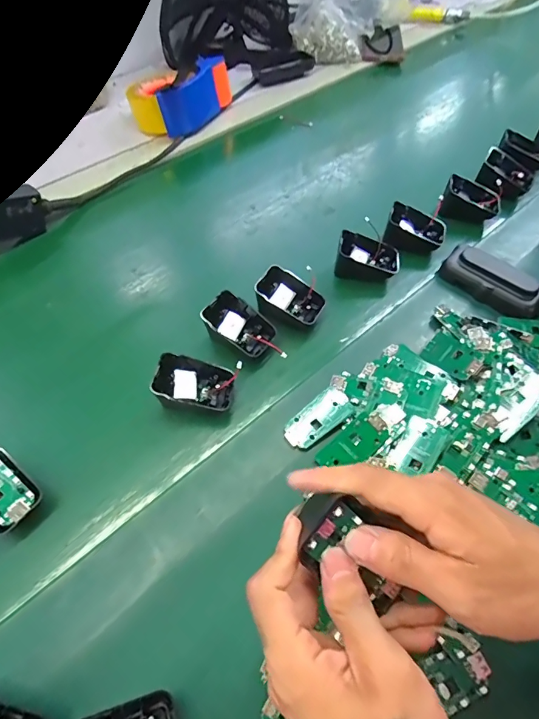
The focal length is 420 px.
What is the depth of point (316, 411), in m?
0.367
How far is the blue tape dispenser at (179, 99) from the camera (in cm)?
65.0
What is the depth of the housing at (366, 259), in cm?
47.2
